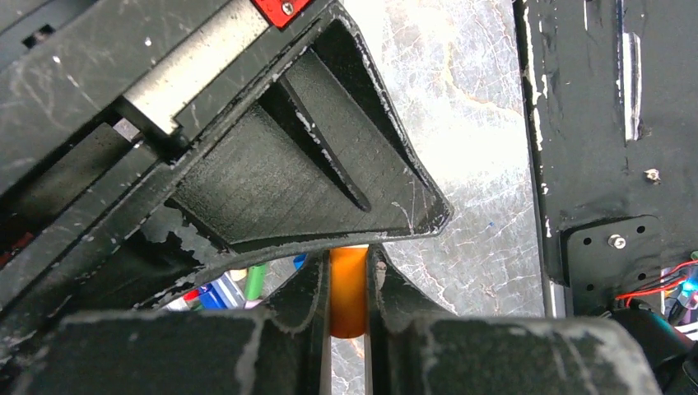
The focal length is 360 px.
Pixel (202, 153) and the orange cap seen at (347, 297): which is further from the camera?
The orange cap seen at (347, 297)
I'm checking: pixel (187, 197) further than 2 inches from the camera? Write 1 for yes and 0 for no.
1
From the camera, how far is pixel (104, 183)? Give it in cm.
About 6.1 centimetres
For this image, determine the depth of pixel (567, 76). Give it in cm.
About 24.2 centimetres
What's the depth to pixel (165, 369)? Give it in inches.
About 1.3 inches
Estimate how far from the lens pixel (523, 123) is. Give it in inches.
About 9.8 inches
